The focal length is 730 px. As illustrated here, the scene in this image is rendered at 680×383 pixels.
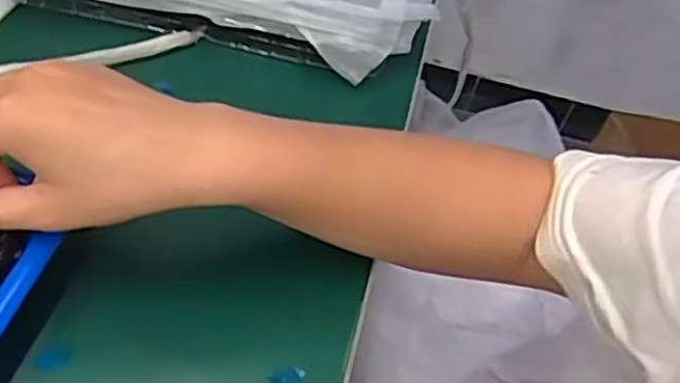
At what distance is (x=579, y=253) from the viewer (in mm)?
351

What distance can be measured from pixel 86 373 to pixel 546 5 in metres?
1.061

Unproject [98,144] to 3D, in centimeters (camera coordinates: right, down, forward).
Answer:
(-9.8, -1.9, 28.5)

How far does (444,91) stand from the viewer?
1.316 m

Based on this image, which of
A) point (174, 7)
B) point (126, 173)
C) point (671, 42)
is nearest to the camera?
point (126, 173)

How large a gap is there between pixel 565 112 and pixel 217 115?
1.120m

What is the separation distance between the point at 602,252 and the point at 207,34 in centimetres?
28.2

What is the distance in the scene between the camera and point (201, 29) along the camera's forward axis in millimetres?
488

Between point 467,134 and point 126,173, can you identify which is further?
point 467,134

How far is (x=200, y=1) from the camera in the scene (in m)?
0.470

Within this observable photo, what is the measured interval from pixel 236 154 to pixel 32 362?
0.439ft

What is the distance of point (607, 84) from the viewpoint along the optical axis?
1.303 m

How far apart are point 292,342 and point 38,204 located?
13.8 centimetres

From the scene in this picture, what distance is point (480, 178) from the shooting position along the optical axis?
1.210ft

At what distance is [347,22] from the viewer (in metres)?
0.475

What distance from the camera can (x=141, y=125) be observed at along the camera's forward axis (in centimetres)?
29.3

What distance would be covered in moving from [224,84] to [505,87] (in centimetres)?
90.5

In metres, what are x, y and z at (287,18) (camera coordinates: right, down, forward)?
(-0.035, -0.114, 0.474)

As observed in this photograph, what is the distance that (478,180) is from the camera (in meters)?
0.368

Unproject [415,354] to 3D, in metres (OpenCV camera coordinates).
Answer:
(0.061, 0.142, 0.696)

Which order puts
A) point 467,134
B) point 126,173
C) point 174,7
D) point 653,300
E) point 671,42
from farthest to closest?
point 671,42
point 467,134
point 174,7
point 653,300
point 126,173
